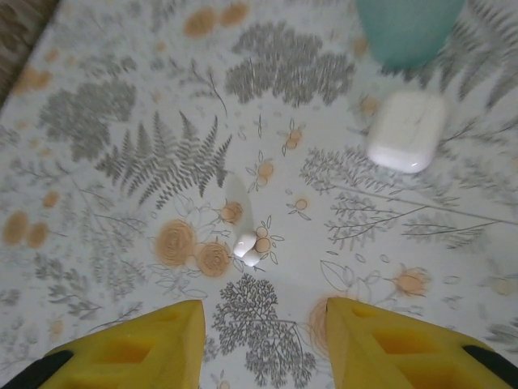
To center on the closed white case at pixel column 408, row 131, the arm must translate right.
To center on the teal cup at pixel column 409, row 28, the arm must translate right.
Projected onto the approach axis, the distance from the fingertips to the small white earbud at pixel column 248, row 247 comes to 125 mm.
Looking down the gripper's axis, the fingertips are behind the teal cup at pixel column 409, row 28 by 150 mm.
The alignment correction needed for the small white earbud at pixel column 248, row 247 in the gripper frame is 9 mm left and 62 mm down.
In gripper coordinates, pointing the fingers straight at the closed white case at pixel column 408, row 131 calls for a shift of 97 mm right and 21 mm up.
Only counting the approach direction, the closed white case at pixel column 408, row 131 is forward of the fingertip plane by 135 mm.
